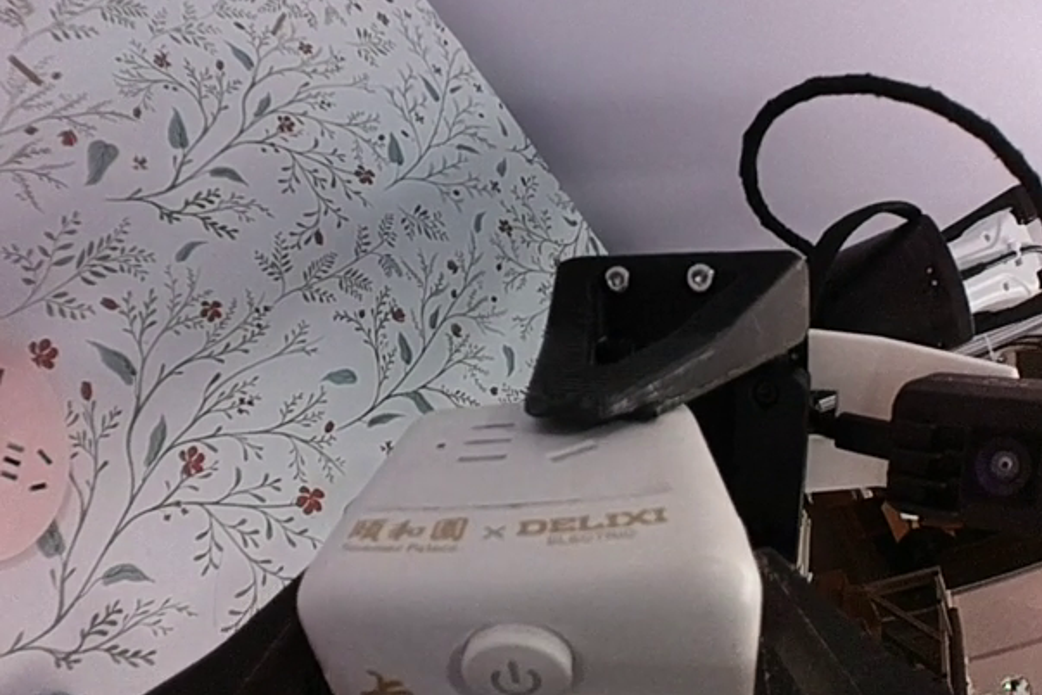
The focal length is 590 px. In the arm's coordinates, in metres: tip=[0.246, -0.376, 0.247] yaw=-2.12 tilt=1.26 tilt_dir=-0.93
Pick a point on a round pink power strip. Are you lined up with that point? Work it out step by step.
Round pink power strip: pixel (40, 424)
Spot straight below the gripper: (167, 586)
Offset right in the picture ≈ -0.084 m
Offset up in the picture ≈ 0.047 m
Picture right, in the arm's axes = (cos(yaw), sin(yaw)) = (cos(-2.12), sin(-2.12)) = (-0.522, -0.853)
Picture up, in the arm's axes = (-sin(yaw), cos(yaw)) = (0.853, -0.522)
Move = offset right × picture right + offset up × picture up = -0.084 × (-0.522, -0.853) + 0.047 × (0.853, -0.522) = (0.084, 0.047) m
New position = tip + move = (0.246, -0.376) + (0.084, 0.047) = (0.330, -0.329) m
Distance to move = √(0.084² + 0.047²) = 0.096 m
Lined up (within 0.02 m)? 0.096 ≥ 0.02, so no
